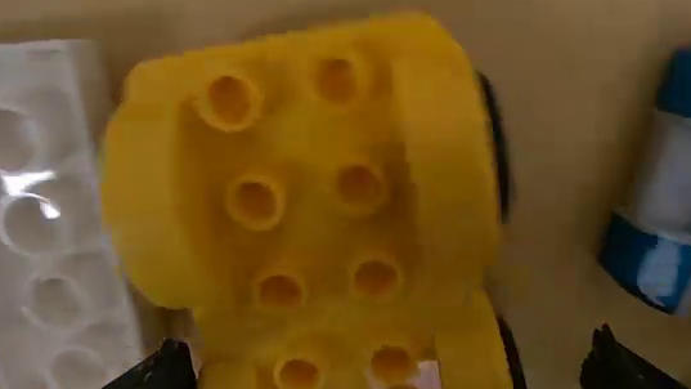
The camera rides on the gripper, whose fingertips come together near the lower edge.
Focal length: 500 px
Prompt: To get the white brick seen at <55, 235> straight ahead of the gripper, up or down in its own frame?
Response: up

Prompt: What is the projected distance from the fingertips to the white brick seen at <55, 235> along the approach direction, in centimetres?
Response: about 0.7 centimetres

